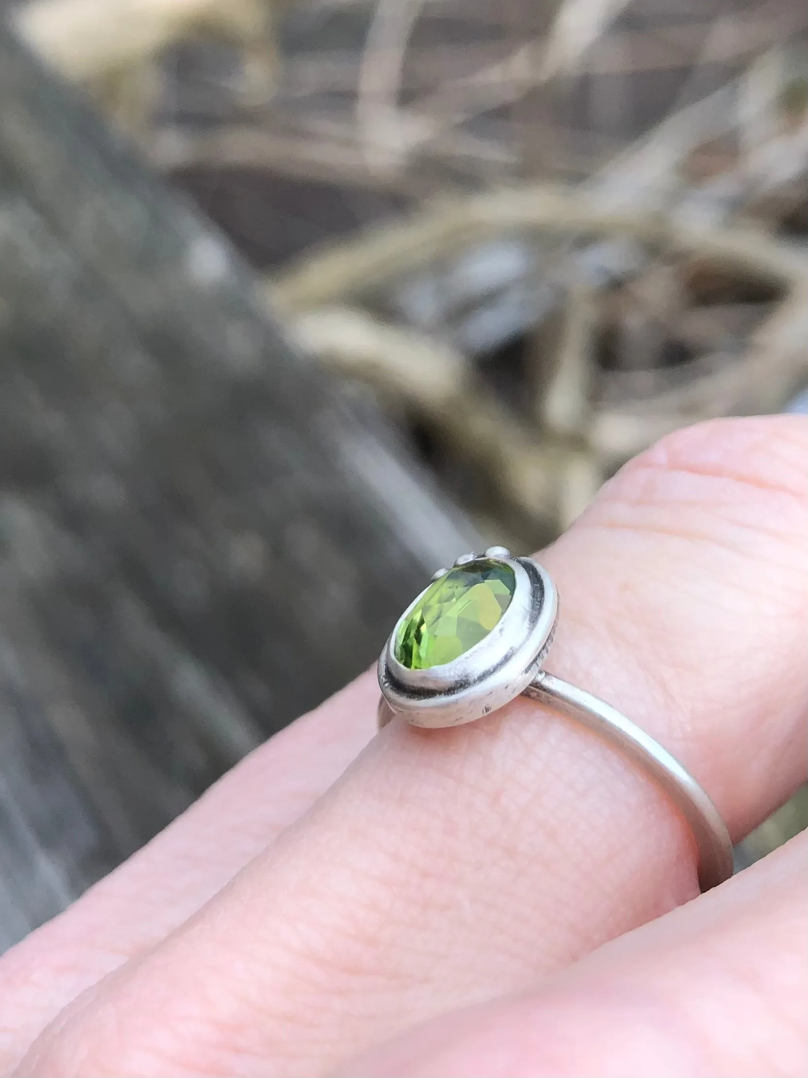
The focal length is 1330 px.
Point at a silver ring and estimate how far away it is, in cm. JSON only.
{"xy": [504, 663], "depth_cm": 6.2}
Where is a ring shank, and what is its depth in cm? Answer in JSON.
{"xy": [646, 758], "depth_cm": 6.3}
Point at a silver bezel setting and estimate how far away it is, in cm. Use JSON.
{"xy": [482, 661], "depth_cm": 6.2}
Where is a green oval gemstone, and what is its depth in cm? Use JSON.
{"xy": [455, 613], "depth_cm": 6.5}
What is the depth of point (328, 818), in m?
0.063
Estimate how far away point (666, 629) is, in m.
0.067
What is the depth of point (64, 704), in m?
0.079
